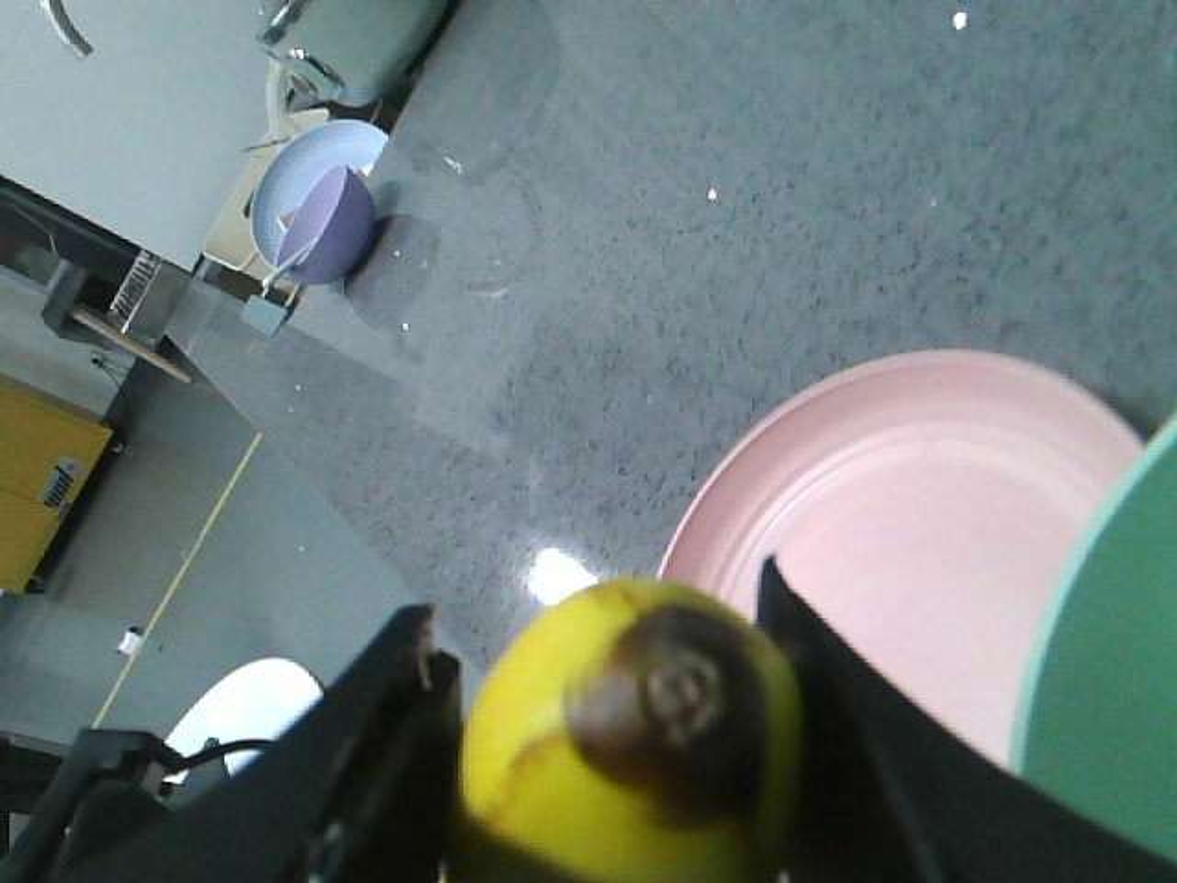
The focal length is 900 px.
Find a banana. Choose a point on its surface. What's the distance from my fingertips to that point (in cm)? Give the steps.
Where the fingertips would meet: pixel (606, 668), depth ≈ 11.7 cm
Banana: pixel (631, 740), depth ≈ 8.0 cm
Ahead = object depth - fingertip depth = 8.0 - 11.7 = -3.7 cm
Right of the fingertips ≈ 0.1 cm
Down from the fingertips ≈ -0.4 cm
Distance = sqrt(ahead^2 + right^2 + down^2) = sqrt((-3.7)^2 + 0.1^2 + (-0.4)^2) = 3.7 cm
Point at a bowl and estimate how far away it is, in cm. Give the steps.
Pixel: (333, 221)
Opposite edges: (305, 281), (358, 176)
Size in the image = sqrt((358 - 305)^2 + (281 - 176)^2) = 118 px
True size ≈ 12.3 cm
Distance from the camera = focal length * true size / size in the image = 900 * 12.3 / 118 = 93.8 cm
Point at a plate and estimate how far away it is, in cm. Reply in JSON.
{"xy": [925, 488], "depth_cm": 32.7}
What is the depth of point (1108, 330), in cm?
30.8
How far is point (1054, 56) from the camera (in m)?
0.378
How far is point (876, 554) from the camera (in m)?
0.332
